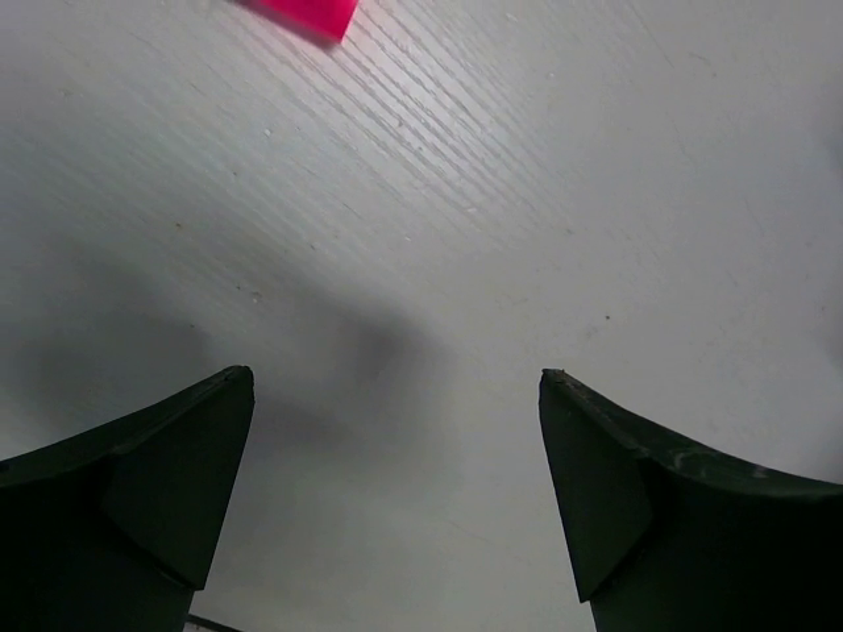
Report the distance the pink cap lies ahead of the fingertips along the gripper's heading.
(1) 82 mm
(2) 134 mm
(3) 218 mm
1

Is the gripper pointing at the pink cap tightly enough, meaning within 30 mm?
(1) No
(2) Yes
1

